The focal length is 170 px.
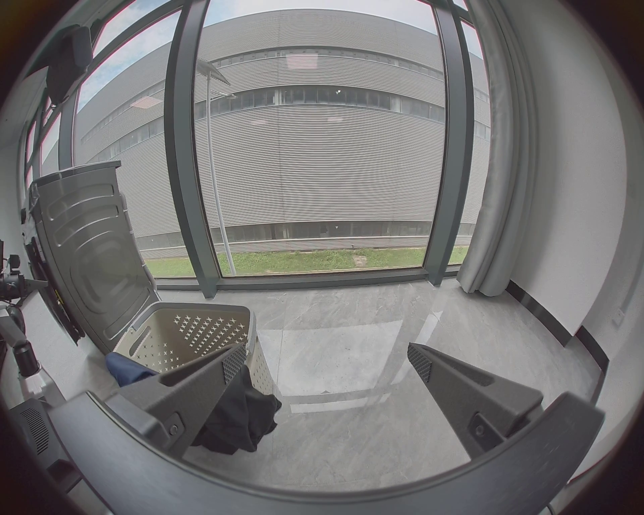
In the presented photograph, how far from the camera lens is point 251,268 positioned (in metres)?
1.071

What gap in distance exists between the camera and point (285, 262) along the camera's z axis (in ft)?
3.518

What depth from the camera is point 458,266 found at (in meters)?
1.171

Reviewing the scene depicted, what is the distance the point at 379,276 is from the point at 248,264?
84.6 cm

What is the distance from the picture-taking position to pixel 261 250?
3.353 ft

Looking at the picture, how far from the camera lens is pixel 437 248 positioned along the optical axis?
100.3 cm

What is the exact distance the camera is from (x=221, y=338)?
0.480 metres

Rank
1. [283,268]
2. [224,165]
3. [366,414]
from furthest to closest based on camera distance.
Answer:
[283,268], [224,165], [366,414]

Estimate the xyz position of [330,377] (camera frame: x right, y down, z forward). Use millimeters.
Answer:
(28, 446, 568)

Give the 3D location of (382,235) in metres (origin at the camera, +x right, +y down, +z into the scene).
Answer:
(0.368, -0.138, 1.043)

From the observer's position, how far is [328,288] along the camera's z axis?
3.503ft

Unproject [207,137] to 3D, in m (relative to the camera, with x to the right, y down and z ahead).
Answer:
(-0.598, -0.627, 0.694)

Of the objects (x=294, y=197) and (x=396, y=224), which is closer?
(x=294, y=197)

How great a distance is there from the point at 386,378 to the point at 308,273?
747 millimetres

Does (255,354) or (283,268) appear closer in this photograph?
(255,354)

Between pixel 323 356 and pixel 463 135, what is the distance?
1292mm

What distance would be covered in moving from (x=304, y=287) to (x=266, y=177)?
2.187 feet

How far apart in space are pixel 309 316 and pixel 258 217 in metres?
0.598

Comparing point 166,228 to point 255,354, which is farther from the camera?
point 166,228

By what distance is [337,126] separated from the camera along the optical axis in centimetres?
74.6

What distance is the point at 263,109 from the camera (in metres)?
0.671

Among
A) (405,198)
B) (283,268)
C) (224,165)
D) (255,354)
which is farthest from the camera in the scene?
(283,268)

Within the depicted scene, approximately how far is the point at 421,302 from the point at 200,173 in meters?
1.447
